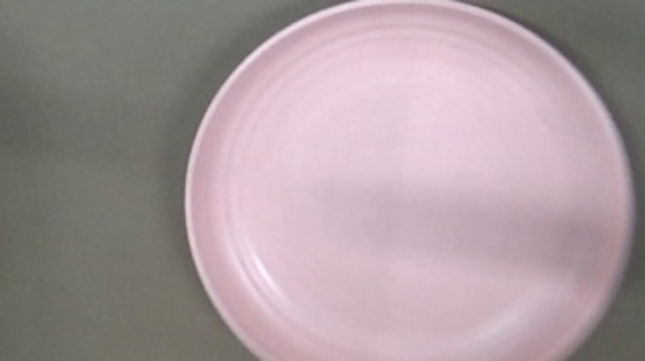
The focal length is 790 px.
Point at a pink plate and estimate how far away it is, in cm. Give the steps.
Location: (411, 202)
Endpoints: (186, 204), (631, 204)
Size in the image = 631 - 186 = 445 px
Actual size ≈ 20.4 cm
Depth = focal length * actual size / size in the image = 790 * 20.4 / 445 = 36.2 cm
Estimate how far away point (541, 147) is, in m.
0.359
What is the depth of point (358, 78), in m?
0.359
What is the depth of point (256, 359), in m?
0.415
